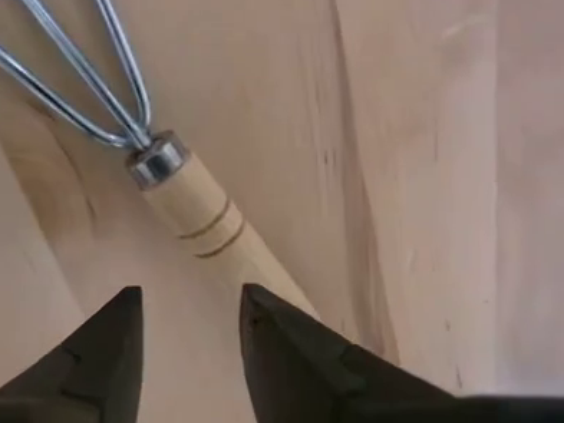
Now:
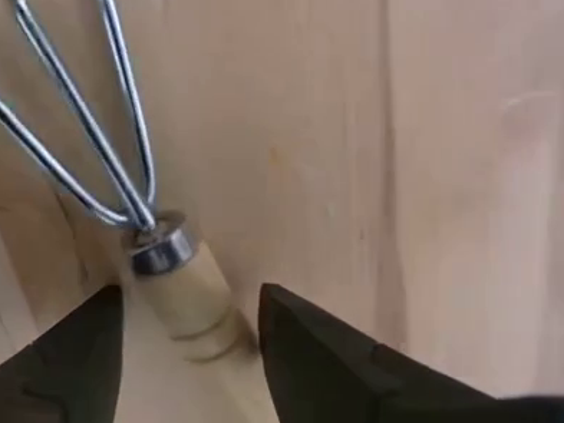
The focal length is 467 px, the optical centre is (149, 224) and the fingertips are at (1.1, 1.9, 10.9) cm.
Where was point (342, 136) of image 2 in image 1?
[300, 69]
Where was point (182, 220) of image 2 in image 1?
[172, 135]
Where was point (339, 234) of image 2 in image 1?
[306, 159]
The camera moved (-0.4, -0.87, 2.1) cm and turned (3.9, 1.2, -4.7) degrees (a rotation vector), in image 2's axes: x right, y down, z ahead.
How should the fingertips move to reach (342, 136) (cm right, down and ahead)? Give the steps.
In image 1: (300, 69)
Lens distortion: small
Corrected for the turn = (300, 69) rotated by (-3.9, -1.2, 4.7) degrees = (297, 116)
Parallax in x = 297 - 342 = -45 px
Pixels from centre = 297 - 149 = 148 px
Depth = (focal length * move right - pixels from centre * move ahead) / parallax = (467 * (-0.4) - 148 * 2.1) / (-45) = (-186.8 - 310.8) / (-45) = -497.6 / (-45) = 11.1 cm
Right of the camera = (x - centre x) * depth / focal length = (342 - 149) * 11.1 / 467 = 4.6 cm
Down from the camera = (y - centre y) * depth / focal length = (136 - 224) * 11.1 / 467 = -2.1 cm
Offset = (right, down, depth) - fingertips = (4.6, -2.1, 11.1) - (1.1, 1.9, 10.9) = (3.5, -4.0, 0.2) cm
Between the fingers? no
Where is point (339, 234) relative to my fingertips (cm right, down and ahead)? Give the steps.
In image 1: (306, 159)
Lens distortion: small
Corrected for the turn = (306, 159) rotated by (-3.9, -1.2, 4.7) degrees = (298, 204)
Parallax in x = 298 - 339 = -41 px
Pixels from centre = 298 - 149 = 149 px
Depth = (focal length * move right - pixels from centre * move ahead) / parallax = (467 * (-0.4) - 149 * 2.1) / (-41) = (-186.8 - 312.9) / (-41) = -499.7 / (-41) = 12.2 cm
Right of the camera = (x - centre x) * depth / focal length = (339 - 149) * 12.2 / 467 = 5.0 cm
Down from the camera = (y - centre y) * depth / focal length = (234 - 224) * 12.2 / 467 = 0.3 cm
Offset = (right, down, depth) - fingertips = (5.0, 0.3, 12.2) - (1.1, 1.9, 10.9) = (3.9, -1.6, 1.3) cm
Between the fingers? no
